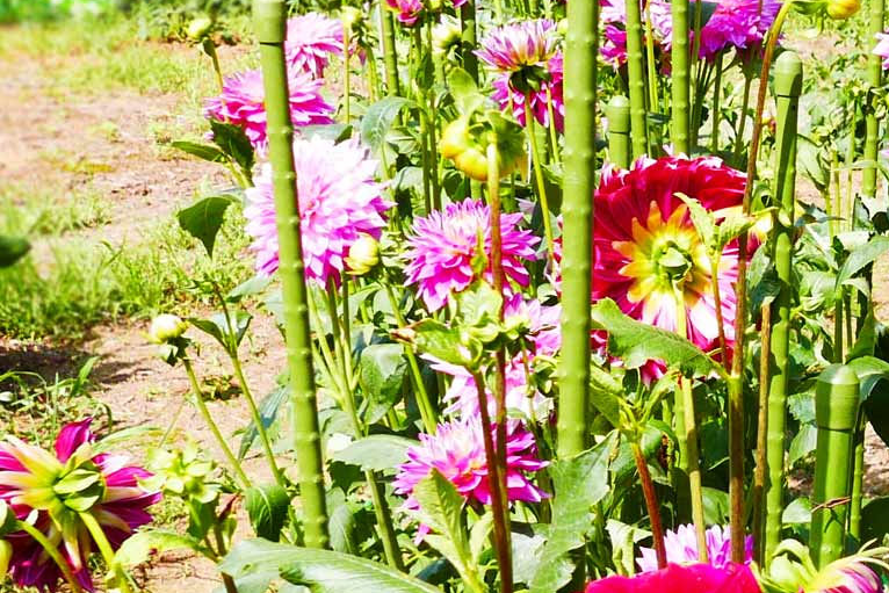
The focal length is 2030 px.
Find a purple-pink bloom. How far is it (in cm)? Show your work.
Location: (322, 208)
Edges: (257, 270), (369, 158)
Size in pixels = sqrt((369 - 257)**2 + (270 - 158)**2) = 158 px
Real size ~ 13.5 cm
Depth = focal length * real size / size in pixels = 2030 * 13.5 / 158 = 173.4 cm
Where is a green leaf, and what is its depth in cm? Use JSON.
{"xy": [353, 586], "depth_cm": 130.5}
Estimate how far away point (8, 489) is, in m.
1.32
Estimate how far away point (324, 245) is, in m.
1.70
